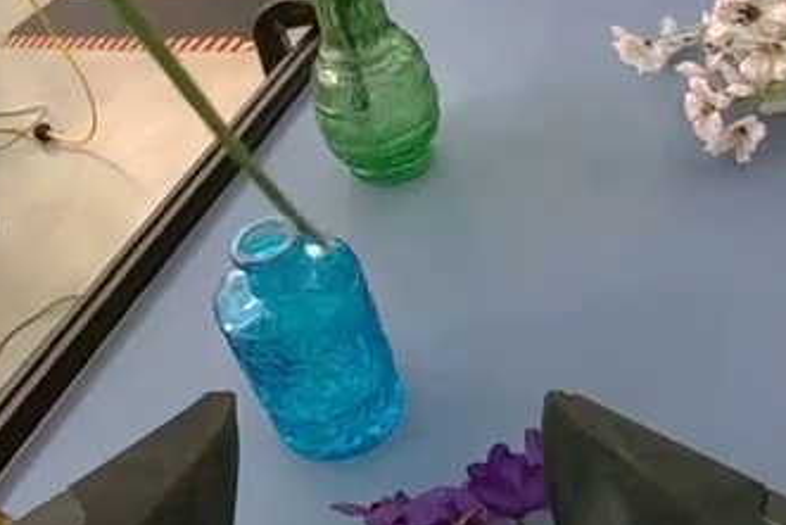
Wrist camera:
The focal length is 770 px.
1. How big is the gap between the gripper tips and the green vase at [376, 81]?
Something like 35.3 centimeters.
